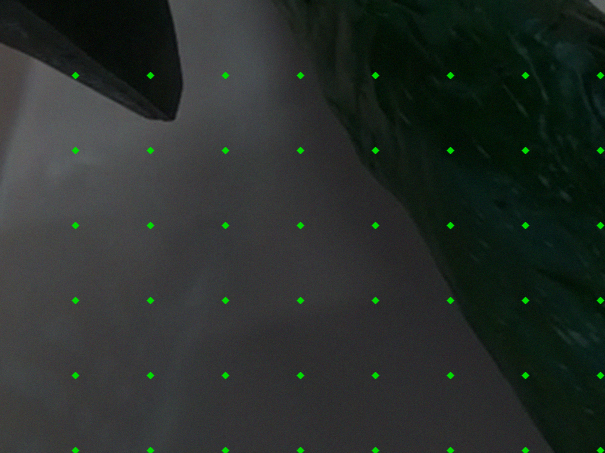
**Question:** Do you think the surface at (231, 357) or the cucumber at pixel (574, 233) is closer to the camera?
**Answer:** the cucumber at pixel (574, 233)

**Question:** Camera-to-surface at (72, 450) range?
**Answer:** 0.16 m

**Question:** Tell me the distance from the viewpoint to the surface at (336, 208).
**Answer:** 0.16 m

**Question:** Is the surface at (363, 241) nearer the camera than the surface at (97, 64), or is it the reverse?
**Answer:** the surface at (97, 64)

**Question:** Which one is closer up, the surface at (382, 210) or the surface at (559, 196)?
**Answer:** the surface at (559, 196)

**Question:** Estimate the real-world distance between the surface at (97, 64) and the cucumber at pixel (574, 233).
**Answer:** 0.07 m

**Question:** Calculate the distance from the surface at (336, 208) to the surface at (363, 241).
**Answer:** 0.01 m

